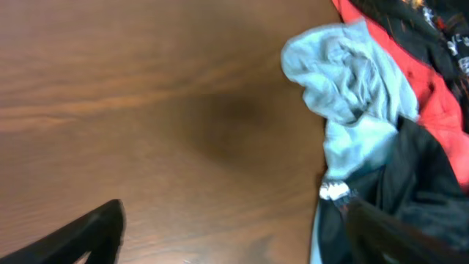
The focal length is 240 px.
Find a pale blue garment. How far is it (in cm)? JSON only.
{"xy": [359, 92], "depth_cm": 27.5}
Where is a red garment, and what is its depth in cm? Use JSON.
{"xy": [440, 119], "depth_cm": 26.8}
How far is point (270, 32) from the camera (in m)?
0.33
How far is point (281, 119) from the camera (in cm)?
29.7
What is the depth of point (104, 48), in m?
0.31
